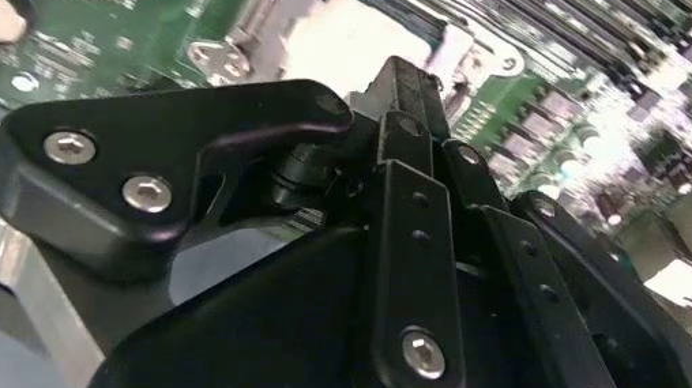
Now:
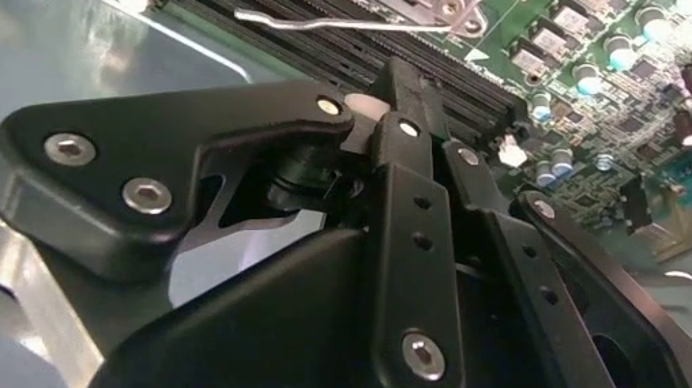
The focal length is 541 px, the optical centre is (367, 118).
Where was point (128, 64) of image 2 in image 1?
hidden
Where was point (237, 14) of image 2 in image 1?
hidden
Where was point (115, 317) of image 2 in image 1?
on the gripper
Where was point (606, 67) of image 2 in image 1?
hidden
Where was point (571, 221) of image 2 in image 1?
on the gripper
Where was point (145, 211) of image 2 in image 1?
on the gripper
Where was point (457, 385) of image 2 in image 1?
on the gripper
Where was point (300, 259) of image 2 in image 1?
on the gripper
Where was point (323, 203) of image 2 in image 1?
on the gripper
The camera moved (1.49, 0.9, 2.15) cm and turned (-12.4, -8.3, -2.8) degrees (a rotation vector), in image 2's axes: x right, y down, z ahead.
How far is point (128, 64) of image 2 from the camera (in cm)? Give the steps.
In image 1: hidden, so can't triangulate
Depth by eye ≈ 19.2 cm
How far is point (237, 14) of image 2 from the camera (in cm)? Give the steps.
In image 1: hidden, so can't triangulate
Depth by eye ≈ 20.2 cm
